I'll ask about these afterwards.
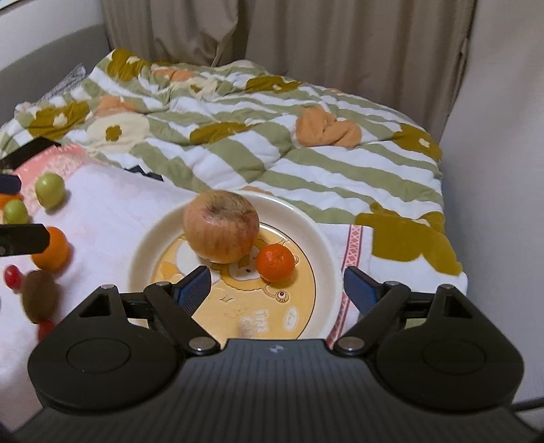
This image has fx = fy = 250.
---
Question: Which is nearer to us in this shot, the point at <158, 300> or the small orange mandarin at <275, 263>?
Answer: point at <158, 300>

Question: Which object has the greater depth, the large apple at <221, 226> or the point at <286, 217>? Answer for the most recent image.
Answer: point at <286, 217>

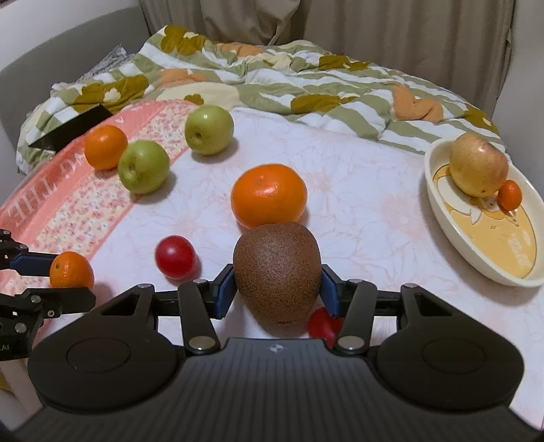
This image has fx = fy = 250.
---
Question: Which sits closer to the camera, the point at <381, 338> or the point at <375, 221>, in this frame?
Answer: point at <381, 338>

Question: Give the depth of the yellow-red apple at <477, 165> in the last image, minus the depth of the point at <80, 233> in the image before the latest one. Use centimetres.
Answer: -7.8

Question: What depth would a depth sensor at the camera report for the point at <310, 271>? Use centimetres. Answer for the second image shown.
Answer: 12.2

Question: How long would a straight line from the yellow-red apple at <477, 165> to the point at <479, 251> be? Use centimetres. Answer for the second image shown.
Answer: 9.7

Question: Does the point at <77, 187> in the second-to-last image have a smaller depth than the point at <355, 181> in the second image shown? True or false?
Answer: false

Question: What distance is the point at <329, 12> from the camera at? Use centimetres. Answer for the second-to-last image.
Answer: 92.5

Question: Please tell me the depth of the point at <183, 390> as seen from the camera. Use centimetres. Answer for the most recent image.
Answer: 3.9

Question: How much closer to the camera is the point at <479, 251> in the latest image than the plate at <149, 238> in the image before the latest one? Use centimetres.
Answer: 9.3

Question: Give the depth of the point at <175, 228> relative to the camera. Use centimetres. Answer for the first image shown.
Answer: 26.5

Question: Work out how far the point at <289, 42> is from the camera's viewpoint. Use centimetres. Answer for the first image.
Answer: 112.1

